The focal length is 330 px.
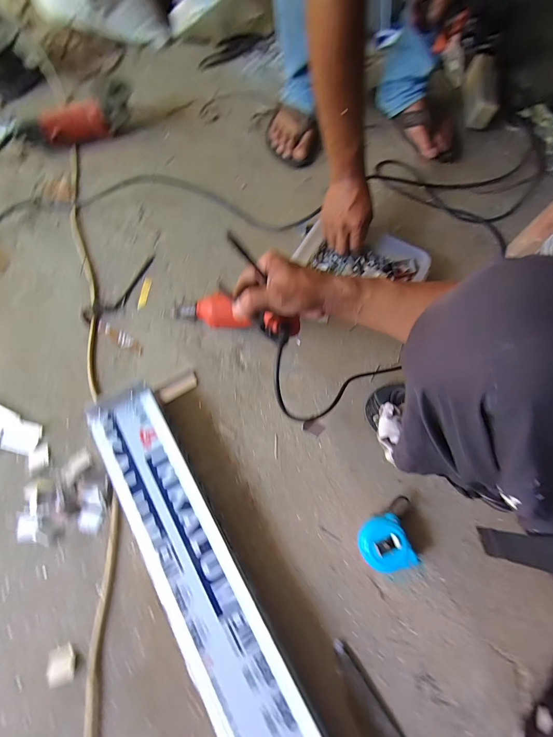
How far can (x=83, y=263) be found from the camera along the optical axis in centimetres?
64.2

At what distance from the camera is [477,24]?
96.7 centimetres

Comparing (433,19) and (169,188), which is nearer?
(433,19)

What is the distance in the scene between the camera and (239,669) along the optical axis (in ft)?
1.273

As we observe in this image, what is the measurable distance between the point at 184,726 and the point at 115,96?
1107mm

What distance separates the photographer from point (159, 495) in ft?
1.491

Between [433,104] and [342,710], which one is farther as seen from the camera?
[433,104]

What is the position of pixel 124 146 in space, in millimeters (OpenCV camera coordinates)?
(-347, -507, 744)

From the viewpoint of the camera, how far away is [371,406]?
528mm

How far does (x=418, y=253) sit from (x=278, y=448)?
439mm

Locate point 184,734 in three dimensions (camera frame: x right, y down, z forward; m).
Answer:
(-0.115, 0.456, 0.406)

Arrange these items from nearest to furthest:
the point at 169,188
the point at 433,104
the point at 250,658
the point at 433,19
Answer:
the point at 250,658
the point at 433,19
the point at 169,188
the point at 433,104

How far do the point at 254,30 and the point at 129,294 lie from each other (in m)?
0.869

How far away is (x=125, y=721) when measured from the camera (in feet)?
1.339

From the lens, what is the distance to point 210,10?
0.853 m

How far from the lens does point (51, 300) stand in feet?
2.094

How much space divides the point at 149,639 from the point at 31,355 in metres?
0.490

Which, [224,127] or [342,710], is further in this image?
[224,127]

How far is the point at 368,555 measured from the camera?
452 mm

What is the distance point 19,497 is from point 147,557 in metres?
0.236

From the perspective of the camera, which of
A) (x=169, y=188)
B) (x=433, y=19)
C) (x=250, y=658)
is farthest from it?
(x=169, y=188)

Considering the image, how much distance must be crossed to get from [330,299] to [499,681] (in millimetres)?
535

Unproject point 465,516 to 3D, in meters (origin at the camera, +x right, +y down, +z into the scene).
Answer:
(0.281, 0.222, 0.487)
